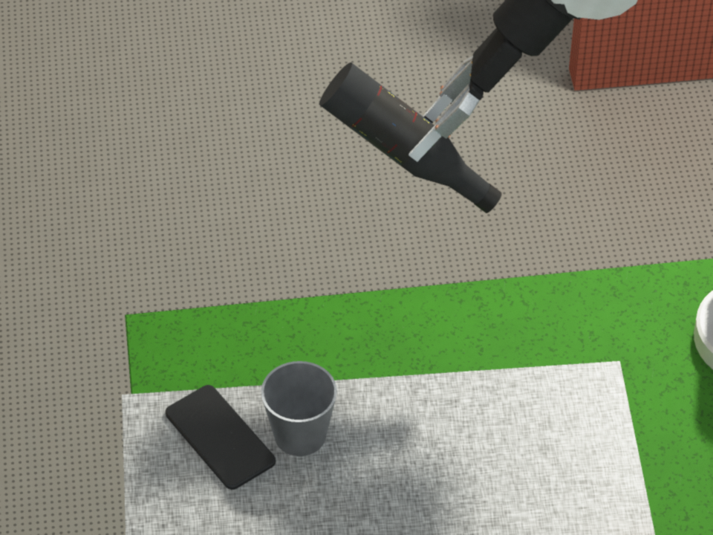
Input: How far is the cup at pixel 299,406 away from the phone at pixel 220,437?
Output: From the cup at pixel 299,406 to the phone at pixel 220,437 it is 0.10 m.
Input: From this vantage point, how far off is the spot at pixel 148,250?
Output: The spot at pixel 148,250 is at a depth of 3.80 m.
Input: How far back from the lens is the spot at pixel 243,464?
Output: The camera's distance to the spot at pixel 243,464 comes out to 2.65 m.
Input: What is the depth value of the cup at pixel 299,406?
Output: The cup at pixel 299,406 sits 2.70 m from the camera.
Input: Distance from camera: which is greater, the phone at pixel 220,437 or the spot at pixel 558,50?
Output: Between the spot at pixel 558,50 and the phone at pixel 220,437, the one that lies farther from the camera is the spot at pixel 558,50.
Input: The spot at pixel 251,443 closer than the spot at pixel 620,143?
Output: Yes
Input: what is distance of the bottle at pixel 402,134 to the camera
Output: Measured from the camera, the bottle at pixel 402,134 is 2.57 m away.
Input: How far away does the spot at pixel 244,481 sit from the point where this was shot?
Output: The z-distance from the camera to the spot at pixel 244,481 is 2.64 m.
